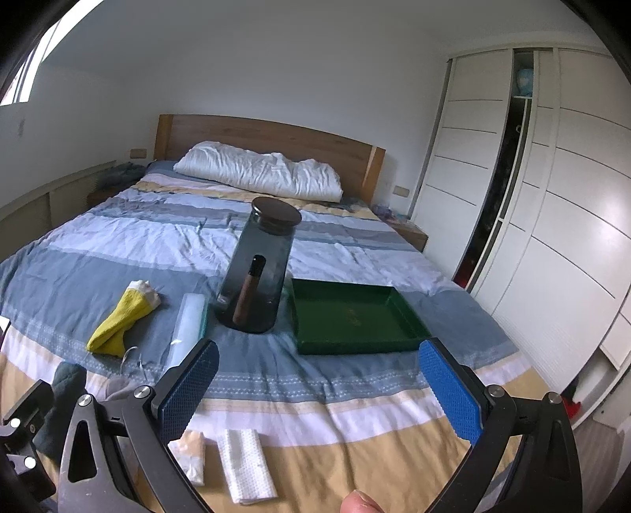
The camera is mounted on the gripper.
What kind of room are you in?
A bedroom
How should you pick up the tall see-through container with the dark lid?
Grip it gently but firmly around its body and keep it upright so that it doesn't slip or tip over.
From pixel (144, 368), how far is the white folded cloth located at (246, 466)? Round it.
0.19 m
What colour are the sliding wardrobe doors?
White
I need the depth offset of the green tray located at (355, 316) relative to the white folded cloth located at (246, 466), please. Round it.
0.32 m
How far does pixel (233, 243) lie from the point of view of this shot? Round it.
0.67 m
